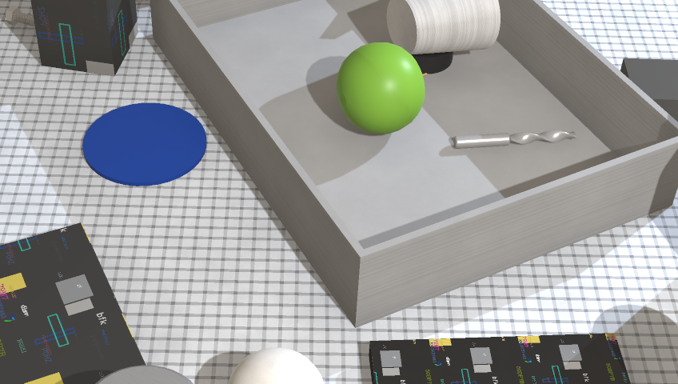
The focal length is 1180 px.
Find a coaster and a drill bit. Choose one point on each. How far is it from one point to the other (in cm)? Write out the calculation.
Coaster: at (144, 144), depth ≈ 100.4 cm
Drill bit: at (508, 138), depth ≈ 101.5 cm
Offset across the image ≈ 31.2 cm
Depth offset = 101.5 - 100.4 = 1.1 cm
Straight-line distance = √(offset across the image² + depth offset²) = √(31.2² + 1.1²) = 31.2 cm
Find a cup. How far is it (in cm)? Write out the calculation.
Position in the image: (443, 25)
Edges: (388, 27), (499, 27)
Apparent size = 499 - 388 = 111 px
Physical size ≈ 9.9 cm
Depth = focal length · physical size / apparent size = 1180 · 9.9 / 111 = 105.2 cm
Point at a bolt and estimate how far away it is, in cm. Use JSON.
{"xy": [18, 17], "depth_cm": 112.1}
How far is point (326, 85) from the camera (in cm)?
107.5
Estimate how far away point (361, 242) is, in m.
0.930
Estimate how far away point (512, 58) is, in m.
1.116
